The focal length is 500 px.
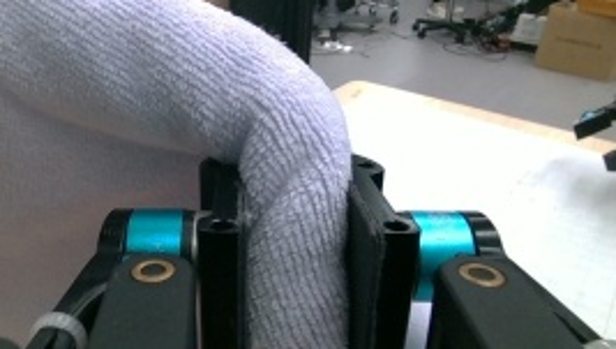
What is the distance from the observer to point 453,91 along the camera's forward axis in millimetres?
2858

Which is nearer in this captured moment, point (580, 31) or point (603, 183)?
point (603, 183)

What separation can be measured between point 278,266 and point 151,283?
2.6cm

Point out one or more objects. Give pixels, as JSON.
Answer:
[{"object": "towel", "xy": [98, 123]}]

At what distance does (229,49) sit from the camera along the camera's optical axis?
92 millimetres

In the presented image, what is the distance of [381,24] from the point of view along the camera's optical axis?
4.071m

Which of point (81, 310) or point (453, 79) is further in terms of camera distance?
point (453, 79)

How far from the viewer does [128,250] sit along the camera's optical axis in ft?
0.258

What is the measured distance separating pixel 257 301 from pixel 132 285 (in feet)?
0.088

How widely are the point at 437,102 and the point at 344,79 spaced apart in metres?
2.063

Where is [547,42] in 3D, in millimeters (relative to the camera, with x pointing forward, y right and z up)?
(3257, 1442, 803)

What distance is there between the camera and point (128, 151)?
0.359 ft

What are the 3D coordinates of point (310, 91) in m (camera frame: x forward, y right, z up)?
(0.094, 0.000, 0.015)

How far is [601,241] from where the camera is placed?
0.568 m

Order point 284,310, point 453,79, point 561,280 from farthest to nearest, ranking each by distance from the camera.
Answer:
point 453,79 → point 561,280 → point 284,310

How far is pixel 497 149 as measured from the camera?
0.748m

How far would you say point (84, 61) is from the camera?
0.090 metres
